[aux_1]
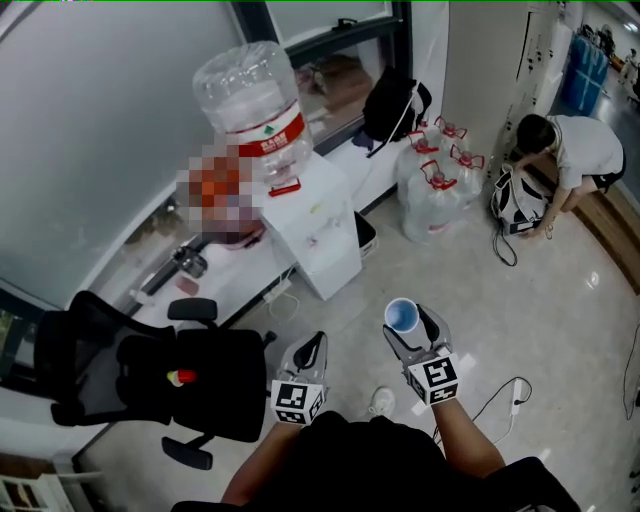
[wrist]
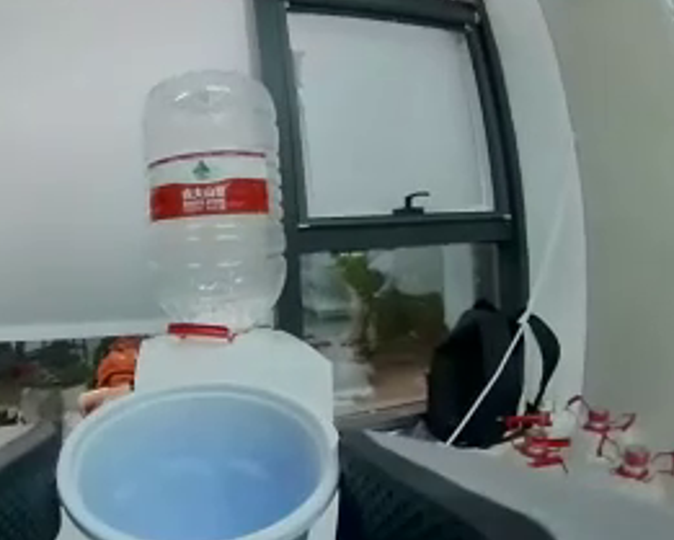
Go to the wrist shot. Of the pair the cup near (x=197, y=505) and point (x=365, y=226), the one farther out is point (x=365, y=226).
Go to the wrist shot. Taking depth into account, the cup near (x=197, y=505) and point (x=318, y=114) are 4 feet apart.
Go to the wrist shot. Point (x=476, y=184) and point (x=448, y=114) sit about 1 foot from each other.
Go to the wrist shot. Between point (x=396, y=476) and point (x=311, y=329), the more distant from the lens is point (x=311, y=329).
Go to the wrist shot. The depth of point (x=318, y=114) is 4 feet.
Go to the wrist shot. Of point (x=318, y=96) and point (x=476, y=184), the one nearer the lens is point (x=318, y=96).
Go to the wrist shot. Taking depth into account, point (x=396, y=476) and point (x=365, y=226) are 4 feet apart.
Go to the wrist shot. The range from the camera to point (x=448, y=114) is 5 feet.
